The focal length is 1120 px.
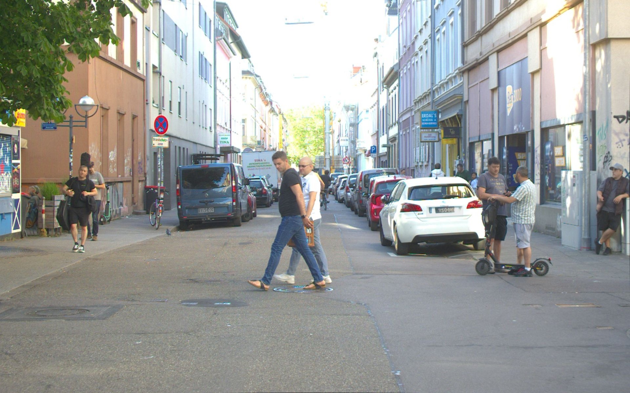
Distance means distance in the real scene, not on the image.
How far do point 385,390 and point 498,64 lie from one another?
26.9m

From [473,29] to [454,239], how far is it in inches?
727

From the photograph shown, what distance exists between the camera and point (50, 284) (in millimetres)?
15529

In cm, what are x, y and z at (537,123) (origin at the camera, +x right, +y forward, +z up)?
(558, 2796, 170)

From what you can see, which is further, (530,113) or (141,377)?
(530,113)

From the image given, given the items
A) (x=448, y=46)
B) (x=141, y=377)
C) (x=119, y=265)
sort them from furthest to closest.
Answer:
(x=448, y=46)
(x=119, y=265)
(x=141, y=377)

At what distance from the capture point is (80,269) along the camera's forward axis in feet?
58.4

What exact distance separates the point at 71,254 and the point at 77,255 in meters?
0.35

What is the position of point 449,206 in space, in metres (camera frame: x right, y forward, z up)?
(2.59, 21.31, -0.26)

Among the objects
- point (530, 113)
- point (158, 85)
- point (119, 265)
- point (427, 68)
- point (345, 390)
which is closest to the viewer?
point (345, 390)

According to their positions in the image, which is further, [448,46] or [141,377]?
[448,46]

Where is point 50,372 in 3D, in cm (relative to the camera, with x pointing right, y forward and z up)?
(-203, 868, -139)

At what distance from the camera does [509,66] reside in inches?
1255

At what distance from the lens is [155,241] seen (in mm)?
25765

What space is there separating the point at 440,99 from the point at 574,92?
27031mm

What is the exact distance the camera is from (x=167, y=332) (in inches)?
426

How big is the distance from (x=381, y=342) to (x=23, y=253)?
37.8 feet

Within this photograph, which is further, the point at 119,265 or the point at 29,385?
the point at 119,265

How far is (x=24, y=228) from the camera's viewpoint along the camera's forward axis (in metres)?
25.2

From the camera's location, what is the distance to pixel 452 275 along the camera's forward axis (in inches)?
672

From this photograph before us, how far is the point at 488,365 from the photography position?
9.03m

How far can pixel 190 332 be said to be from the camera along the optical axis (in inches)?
425

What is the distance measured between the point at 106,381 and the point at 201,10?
5297 centimetres
